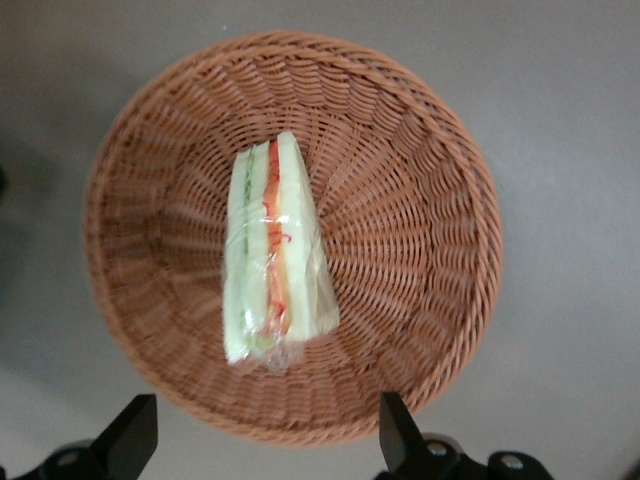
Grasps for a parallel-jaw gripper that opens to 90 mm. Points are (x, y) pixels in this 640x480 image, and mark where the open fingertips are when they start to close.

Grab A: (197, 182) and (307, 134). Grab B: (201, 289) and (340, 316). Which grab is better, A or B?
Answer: B

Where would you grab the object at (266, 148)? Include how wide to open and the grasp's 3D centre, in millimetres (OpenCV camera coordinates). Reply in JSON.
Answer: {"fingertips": [[205, 288], [332, 250]], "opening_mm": 81, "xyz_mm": [-33, 15, 227]}

